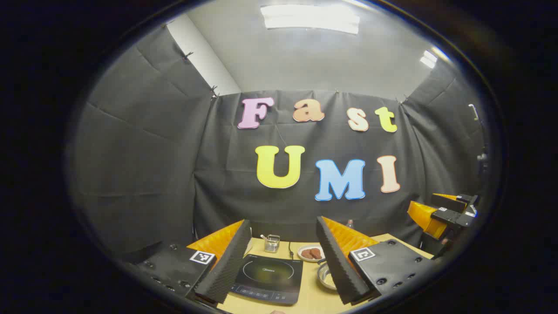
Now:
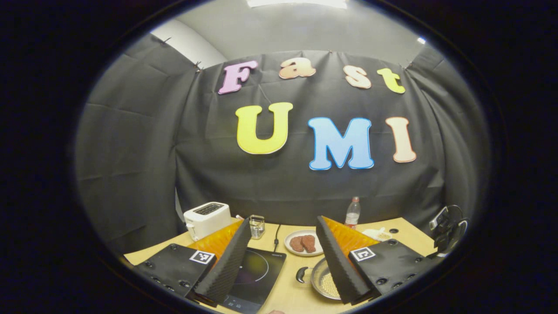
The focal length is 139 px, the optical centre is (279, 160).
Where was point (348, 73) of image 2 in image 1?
[351, 116]
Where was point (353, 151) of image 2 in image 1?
[349, 186]
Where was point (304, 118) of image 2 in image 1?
[313, 158]
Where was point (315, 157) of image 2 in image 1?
[320, 191]
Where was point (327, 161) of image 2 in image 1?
[329, 194]
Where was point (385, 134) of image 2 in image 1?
[376, 171]
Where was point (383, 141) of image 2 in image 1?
[374, 176]
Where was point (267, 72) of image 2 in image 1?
[282, 111]
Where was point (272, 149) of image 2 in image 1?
[287, 185]
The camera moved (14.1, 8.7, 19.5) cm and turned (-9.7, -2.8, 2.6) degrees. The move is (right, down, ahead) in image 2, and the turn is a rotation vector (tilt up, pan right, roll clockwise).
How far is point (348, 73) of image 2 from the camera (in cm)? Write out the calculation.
Same point in image 1: (351, 116)
Lens distortion: too large to triangulate
Depth by eye ≈ 70.0 cm
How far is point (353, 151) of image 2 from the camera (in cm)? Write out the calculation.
Same point in image 1: (349, 186)
Lens distortion: too large to triangulate
Depth by eye ≈ 68.3 cm
